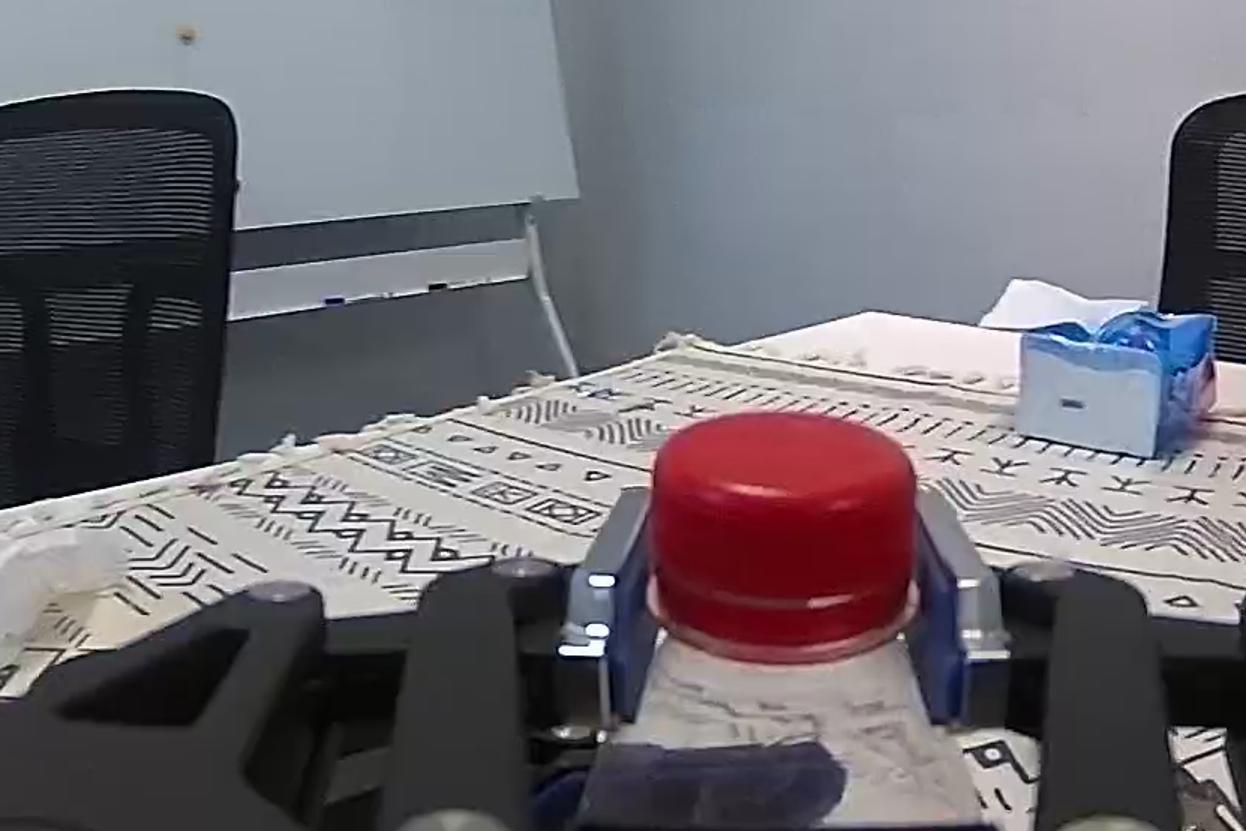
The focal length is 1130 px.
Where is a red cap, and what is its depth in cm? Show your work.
Pixel: (777, 518)
Opposite edges: (648, 537), (913, 537)
Span in the image = 913 − 648 = 265 px
True span ≈ 2.9 cm
Distance from the camera = focal length × true span / span in the image = 1130 × 2.9 / 265 = 12.4 cm
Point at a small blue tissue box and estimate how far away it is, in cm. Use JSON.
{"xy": [1135, 383], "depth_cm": 70.1}
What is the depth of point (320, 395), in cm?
208.3
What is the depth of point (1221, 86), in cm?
170.4
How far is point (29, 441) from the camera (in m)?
0.95
